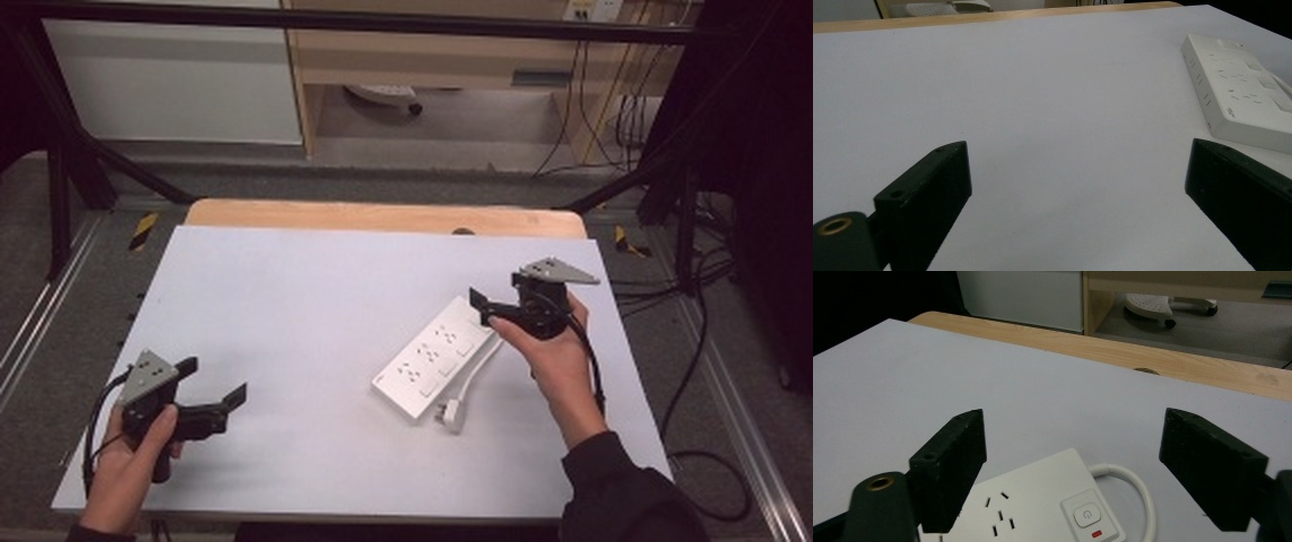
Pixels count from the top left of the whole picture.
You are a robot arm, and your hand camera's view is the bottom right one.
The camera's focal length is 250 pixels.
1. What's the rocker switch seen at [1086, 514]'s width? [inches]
Approx. 0.7 inches.
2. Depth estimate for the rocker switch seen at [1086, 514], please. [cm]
Approx. 17.4 centimetres.
